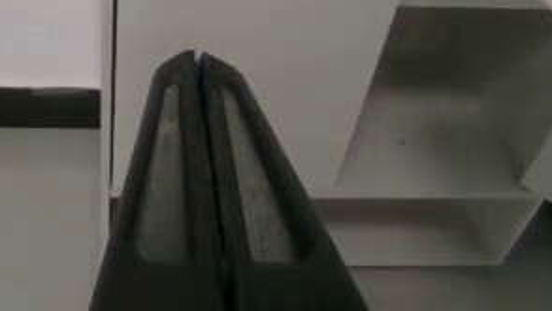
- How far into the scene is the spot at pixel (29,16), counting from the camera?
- 69.8 centimeters
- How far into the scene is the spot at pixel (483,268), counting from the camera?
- 84.4 centimeters
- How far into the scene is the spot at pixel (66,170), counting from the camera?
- 75.7 centimeters
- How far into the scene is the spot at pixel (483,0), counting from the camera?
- 58.6 centimeters
